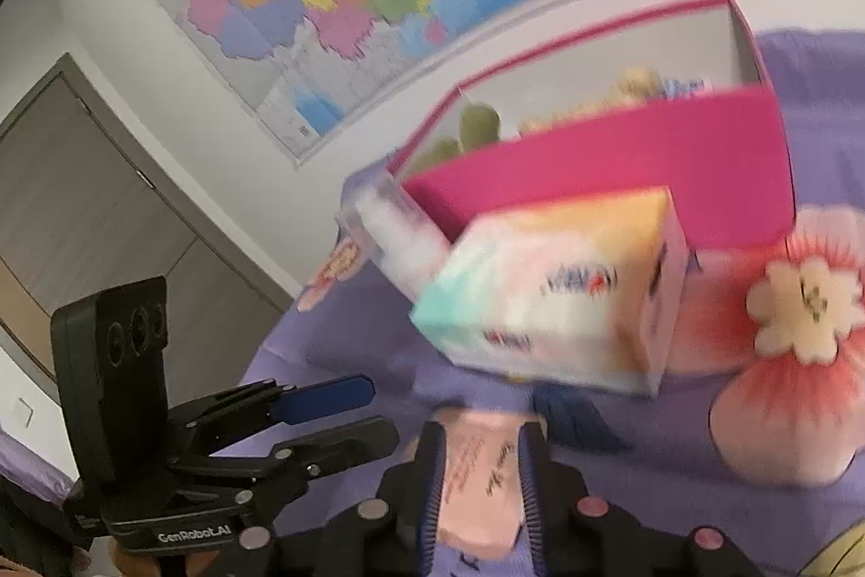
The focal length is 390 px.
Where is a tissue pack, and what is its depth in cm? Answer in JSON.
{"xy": [564, 291], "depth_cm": 15.2}
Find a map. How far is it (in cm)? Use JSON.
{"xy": [307, 28], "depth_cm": 39.3}
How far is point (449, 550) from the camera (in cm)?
16.7
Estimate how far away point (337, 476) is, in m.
0.243
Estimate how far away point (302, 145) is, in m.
0.656
